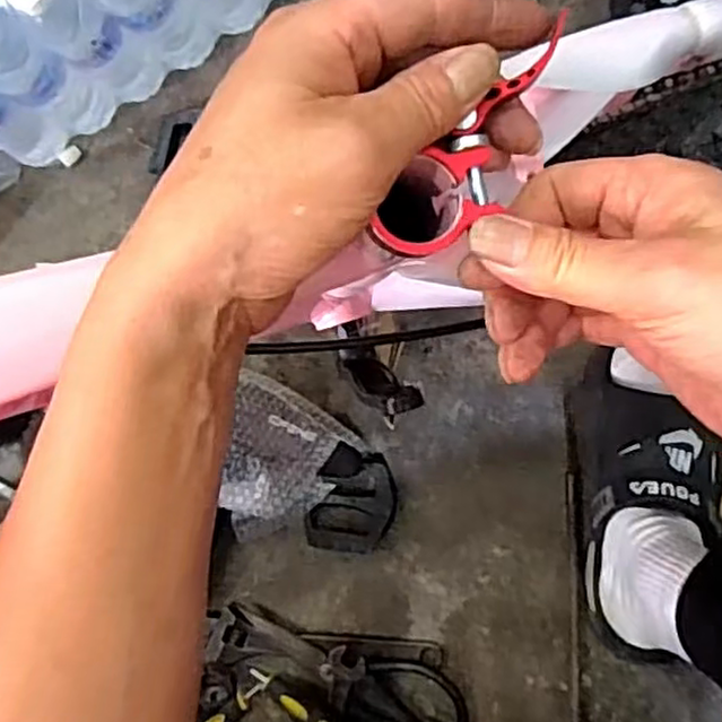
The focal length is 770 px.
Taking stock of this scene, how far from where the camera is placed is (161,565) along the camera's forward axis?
0.804 feet

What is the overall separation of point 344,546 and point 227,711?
19.3 cm

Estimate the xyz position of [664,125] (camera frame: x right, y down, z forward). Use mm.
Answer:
(132, -103, 330)

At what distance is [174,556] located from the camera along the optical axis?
0.249m

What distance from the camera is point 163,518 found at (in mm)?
243

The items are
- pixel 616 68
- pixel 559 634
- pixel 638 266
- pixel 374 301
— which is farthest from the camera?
pixel 559 634

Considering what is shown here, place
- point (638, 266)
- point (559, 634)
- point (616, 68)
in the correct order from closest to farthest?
point (638, 266) → point (616, 68) → point (559, 634)

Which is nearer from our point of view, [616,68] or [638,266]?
[638,266]

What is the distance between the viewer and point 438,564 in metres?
0.733

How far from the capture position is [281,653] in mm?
748

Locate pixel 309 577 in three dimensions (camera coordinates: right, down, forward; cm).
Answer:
(-5.0, 20.5, 75.1)

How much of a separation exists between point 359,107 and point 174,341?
0.294ft

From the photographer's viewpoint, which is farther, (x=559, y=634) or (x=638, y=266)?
(x=559, y=634)

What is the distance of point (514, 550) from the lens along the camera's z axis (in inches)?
28.41

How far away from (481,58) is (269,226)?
92 mm

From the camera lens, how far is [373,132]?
0.718 feet

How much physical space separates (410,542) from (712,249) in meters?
0.556

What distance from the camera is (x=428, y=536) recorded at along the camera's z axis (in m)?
0.735

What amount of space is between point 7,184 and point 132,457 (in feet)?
2.226

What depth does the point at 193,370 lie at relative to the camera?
24.0 cm

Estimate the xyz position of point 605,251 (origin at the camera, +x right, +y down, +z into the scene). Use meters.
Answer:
(0.076, -0.035, 0.238)

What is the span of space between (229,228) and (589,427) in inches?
22.20
